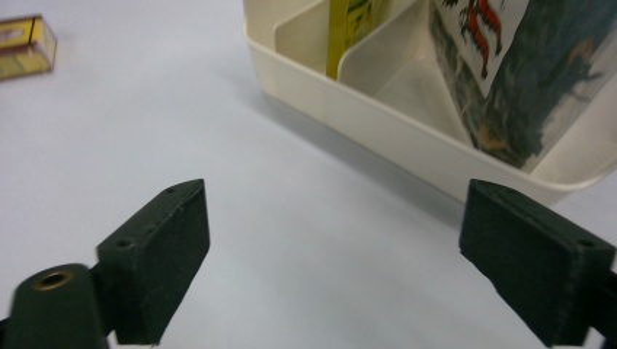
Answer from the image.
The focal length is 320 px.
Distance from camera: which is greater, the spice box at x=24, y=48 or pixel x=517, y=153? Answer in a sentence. Between the spice box at x=24, y=48 and pixel x=517, y=153, the greater distance from the camera belongs to the spice box at x=24, y=48.
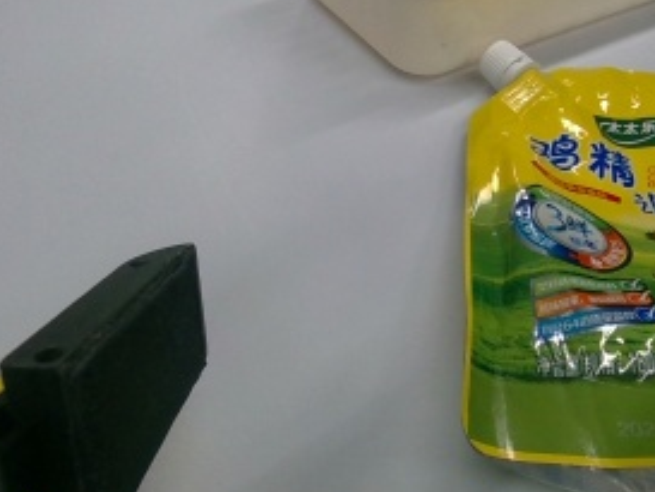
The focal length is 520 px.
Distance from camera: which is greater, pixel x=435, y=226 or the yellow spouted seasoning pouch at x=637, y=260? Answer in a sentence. Between pixel x=435, y=226 and the yellow spouted seasoning pouch at x=637, y=260, the greater distance from the camera belongs to pixel x=435, y=226.
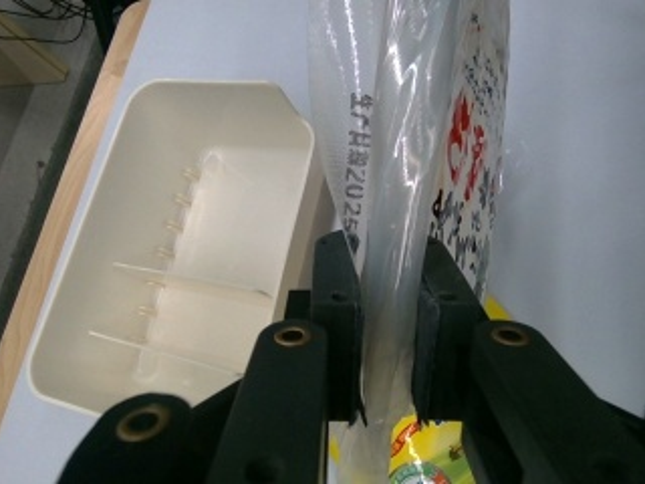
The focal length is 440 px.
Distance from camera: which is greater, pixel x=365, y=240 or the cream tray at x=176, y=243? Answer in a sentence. Between pixel x=365, y=240 and the cream tray at x=176, y=243, the greater distance from the camera belongs to the cream tray at x=176, y=243.
